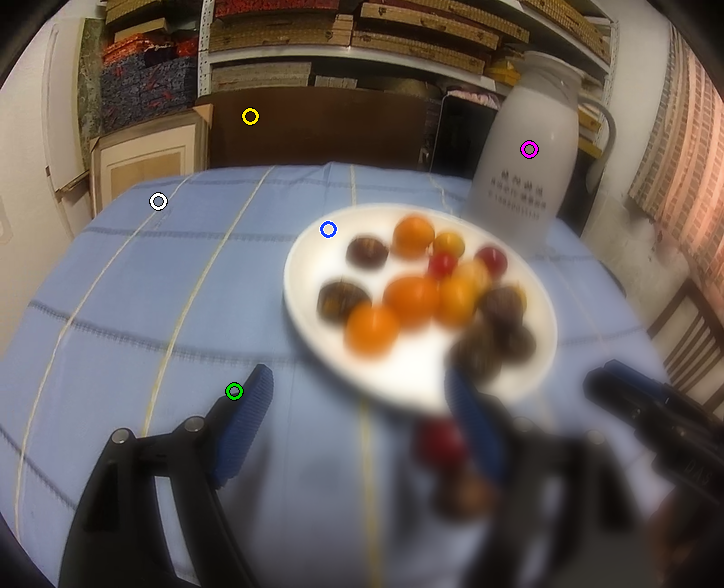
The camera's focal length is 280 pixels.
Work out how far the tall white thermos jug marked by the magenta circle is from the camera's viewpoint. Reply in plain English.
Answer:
Around 25.8 centimetres.
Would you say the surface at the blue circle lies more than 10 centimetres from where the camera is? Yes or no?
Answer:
Yes
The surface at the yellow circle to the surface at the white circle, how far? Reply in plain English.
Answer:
Somewhere around 68.4 centimetres.
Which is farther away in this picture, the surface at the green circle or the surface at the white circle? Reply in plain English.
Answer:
I'd go with the surface at the white circle.
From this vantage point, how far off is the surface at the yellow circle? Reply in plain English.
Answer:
81.5 centimetres, roughly.
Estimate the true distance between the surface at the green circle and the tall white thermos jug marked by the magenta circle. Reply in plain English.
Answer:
I get 39.6 centimetres.
